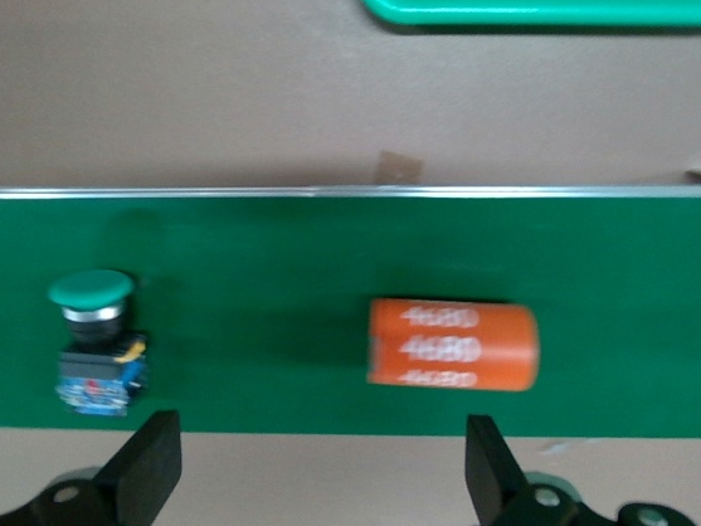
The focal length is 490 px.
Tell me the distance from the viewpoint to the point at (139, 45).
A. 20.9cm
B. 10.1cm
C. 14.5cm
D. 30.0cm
D
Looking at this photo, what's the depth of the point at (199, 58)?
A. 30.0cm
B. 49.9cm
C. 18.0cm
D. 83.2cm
A
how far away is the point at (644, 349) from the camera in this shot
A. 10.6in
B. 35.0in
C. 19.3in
A
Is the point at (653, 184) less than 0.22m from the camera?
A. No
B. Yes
A
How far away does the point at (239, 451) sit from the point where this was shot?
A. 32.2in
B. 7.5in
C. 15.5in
C
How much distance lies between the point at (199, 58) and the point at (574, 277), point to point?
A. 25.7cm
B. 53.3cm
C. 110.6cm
A
